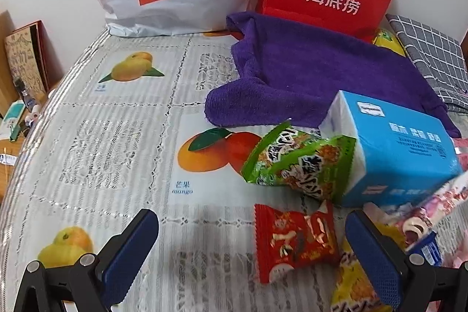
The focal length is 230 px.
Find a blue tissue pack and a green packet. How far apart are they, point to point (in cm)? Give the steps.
Blue tissue pack: pixel (403, 159), depth ≈ 15.0 cm
Green packet: pixel (314, 166), depth ≈ 15.0 cm
Gap across the image ≈ 7.8 cm
Depth gap = 15.0 − 15.0 = 0.0 cm
Total distance = √(gap across the image² + depth gap²) = √(7.8² + 0.0²) = 7.8 cm
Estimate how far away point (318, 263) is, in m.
0.149
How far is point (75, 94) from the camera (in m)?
0.209
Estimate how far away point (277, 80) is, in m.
0.268
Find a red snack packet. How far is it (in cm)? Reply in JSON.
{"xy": [291, 240], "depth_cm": 13.8}
